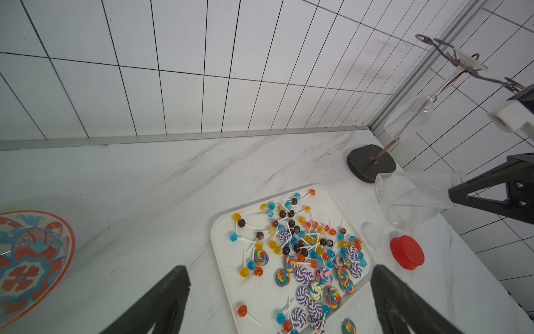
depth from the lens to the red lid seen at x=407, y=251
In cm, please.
around 43.0 cm
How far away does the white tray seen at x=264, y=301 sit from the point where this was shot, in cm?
around 29.8 cm
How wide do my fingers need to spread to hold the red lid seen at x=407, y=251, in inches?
around 2.8 in
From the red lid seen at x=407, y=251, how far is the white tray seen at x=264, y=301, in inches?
around 13.6 in
